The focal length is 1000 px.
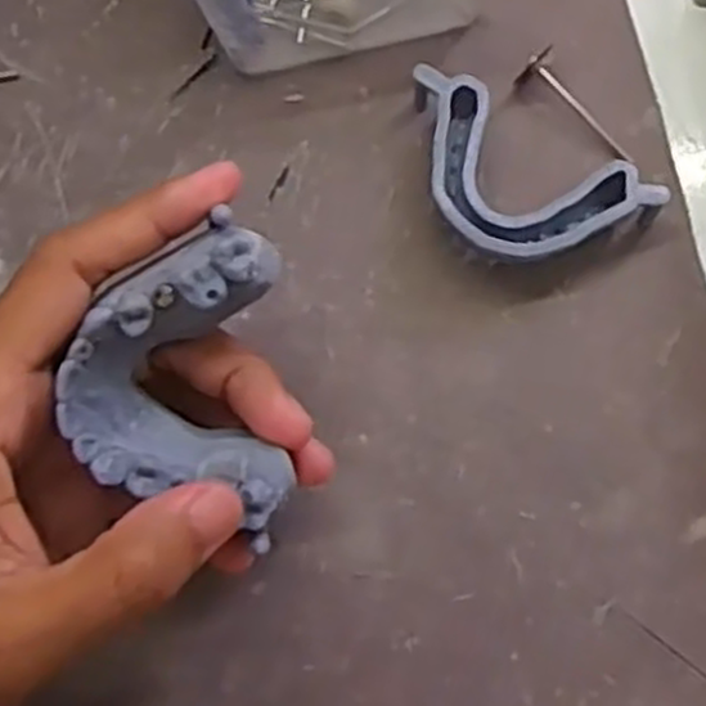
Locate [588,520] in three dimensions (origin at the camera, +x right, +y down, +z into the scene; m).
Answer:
(0.067, 0.047, 0.285)

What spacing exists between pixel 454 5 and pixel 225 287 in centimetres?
14.3

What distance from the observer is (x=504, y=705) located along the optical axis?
277mm

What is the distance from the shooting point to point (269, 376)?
0.259 m

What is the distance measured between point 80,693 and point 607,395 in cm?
16.6

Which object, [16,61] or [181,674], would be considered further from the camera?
[16,61]

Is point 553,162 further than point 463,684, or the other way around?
point 553,162

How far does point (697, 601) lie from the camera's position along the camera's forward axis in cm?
27.9

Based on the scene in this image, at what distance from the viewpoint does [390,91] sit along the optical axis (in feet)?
1.052

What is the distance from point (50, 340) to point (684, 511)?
17.6cm

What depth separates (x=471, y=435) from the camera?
11.55 inches

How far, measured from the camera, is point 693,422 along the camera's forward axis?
0.285 meters

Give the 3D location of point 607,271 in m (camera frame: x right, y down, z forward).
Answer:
(0.079, -0.025, 0.301)

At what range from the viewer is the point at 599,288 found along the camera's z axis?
0.300 meters

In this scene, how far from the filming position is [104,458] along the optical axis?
24.3 centimetres

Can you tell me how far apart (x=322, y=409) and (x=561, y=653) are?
9.5 centimetres

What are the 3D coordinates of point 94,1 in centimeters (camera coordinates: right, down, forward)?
(-8.6, -11.8, 33.2)

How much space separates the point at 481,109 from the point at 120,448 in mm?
144

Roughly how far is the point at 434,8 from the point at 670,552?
7.29 inches

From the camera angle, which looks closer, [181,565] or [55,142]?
[181,565]

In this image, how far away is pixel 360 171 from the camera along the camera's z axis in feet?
1.036

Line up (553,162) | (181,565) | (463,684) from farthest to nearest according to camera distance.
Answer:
(553,162)
(463,684)
(181,565)

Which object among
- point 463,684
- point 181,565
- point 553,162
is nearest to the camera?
point 181,565
